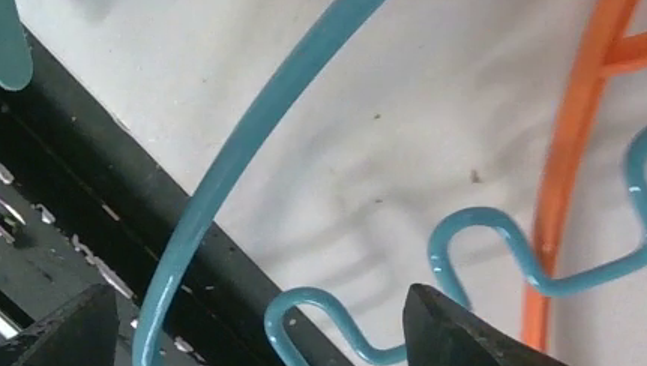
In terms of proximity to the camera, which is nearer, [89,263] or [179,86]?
[179,86]

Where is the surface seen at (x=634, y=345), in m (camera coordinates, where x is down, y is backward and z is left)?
(0.049, -0.198, -0.092)

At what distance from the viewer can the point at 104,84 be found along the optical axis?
181 millimetres

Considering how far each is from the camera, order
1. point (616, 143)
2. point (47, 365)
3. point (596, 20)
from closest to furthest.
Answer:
point (47, 365), point (596, 20), point (616, 143)

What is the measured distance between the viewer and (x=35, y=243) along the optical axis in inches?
8.11

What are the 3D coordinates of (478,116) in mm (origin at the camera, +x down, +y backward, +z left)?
(-17, -173, -39)

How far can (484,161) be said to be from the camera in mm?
178

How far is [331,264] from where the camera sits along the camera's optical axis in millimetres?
198

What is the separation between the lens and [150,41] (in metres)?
0.174

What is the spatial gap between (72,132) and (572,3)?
14.1cm

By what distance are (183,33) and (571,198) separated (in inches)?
4.44

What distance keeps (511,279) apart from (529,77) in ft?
0.199

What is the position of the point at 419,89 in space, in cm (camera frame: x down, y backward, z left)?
(-2.4, -17.2, -2.4)

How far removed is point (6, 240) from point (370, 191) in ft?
0.398

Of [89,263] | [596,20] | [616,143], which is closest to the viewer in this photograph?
[596,20]

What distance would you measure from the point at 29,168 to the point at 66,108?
25mm

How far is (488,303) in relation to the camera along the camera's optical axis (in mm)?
198

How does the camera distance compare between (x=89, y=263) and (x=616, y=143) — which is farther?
(x=89, y=263)

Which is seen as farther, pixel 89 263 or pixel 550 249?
pixel 89 263

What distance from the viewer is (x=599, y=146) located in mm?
172

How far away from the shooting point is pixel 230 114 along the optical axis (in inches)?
7.12

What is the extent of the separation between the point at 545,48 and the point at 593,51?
18 millimetres

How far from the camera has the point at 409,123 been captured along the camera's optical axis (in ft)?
0.578
